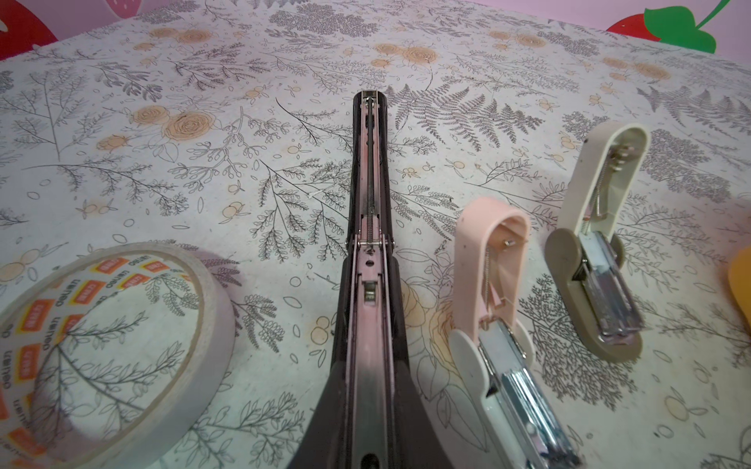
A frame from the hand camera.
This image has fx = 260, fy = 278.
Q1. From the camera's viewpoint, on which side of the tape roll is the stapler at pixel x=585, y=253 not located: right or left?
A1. left

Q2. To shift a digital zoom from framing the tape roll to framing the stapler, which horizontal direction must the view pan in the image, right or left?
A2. right

